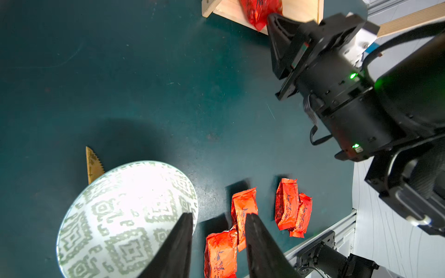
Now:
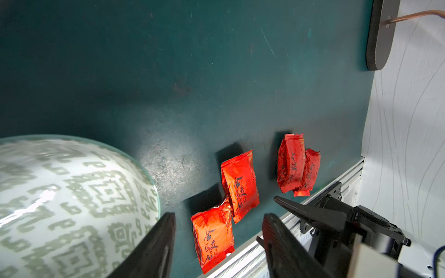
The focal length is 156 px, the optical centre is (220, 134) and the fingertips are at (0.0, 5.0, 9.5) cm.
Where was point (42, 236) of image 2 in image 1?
[116, 229]
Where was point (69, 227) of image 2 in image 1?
[130, 226]
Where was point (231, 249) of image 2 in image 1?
[233, 276]
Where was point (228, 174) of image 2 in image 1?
[237, 204]
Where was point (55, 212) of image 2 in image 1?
[124, 213]
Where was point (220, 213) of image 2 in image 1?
[229, 238]
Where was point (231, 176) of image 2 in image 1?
[239, 206]
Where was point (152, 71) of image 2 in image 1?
[197, 125]
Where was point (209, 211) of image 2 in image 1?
[220, 234]
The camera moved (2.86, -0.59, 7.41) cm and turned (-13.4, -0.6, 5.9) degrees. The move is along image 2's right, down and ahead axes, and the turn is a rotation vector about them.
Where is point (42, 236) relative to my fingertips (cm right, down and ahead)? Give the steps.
In image 1: (116, 229)
Lens distortion: small
With the camera's turn undone = (116, 229) rotated by (13.4, 0.6, -5.9) degrees = (137, 193)
Parallax in x = 137 - 42 = 95 px
Pixels from centre = 137 - 220 = -83 px
Depth = (focal length * move right - pixels from centre * move ahead) / parallax = (156 * 2.86 - (-83) * 7.41) / 95 = (446.16 - (-615.03)) / 95 = 1061.19 / 95 = 11.2 cm
Right of the camera: about -12.8 cm
Down from the camera: about 6.9 cm
Offset = (right, down, depth) - fingertips = (-12.8, 6.9, 11.2) - (0.0, 5.0, 9.5) = (-12.8, 1.9, 1.7) cm
Would the fingertips close on that exact spot? no
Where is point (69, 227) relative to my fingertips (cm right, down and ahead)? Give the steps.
In image 1: (130, 226)
Lens distortion: small
With the camera's turn undone = (130, 226) rotated by (13.4, 0.6, -5.9) degrees = (148, 189)
Parallax in x = 148 - 69 = 79 px
Pixels from centre = 148 - 220 = -72 px
Depth = (focal length * move right - pixels from centre * move ahead) / parallax = (156 * 2.86 - (-72) * 7.41) / 79 = (446.16 - (-533.52)) / 79 = 979.68 / 79 = 12.4 cm
Right of the camera: about -12.0 cm
Down from the camera: about 7.0 cm
Offset = (right, down, depth) - fingertips = (-12.0, 7.0, 12.4) - (0.0, 5.0, 9.5) = (-12.0, 2.0, 2.9) cm
Would the fingertips close on that exact spot? no
